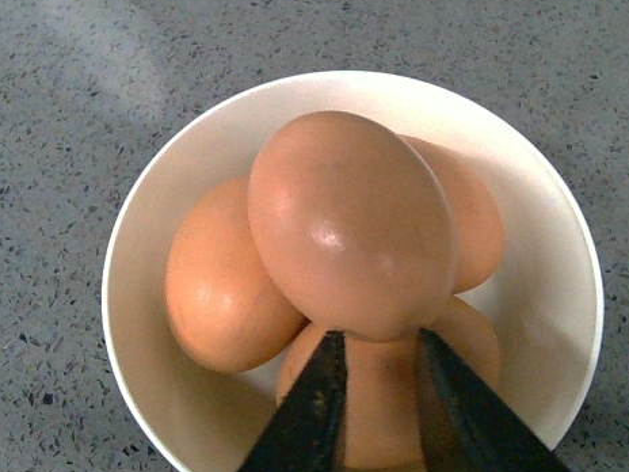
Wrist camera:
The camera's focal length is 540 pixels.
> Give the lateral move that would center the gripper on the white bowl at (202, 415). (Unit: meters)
Left by 0.036 m.
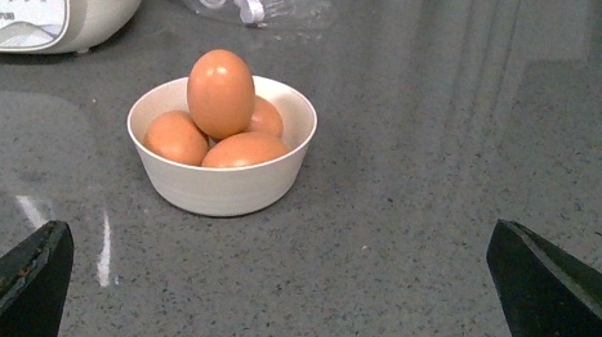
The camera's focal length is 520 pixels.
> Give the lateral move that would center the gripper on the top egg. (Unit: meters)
Left by 0.014 m.
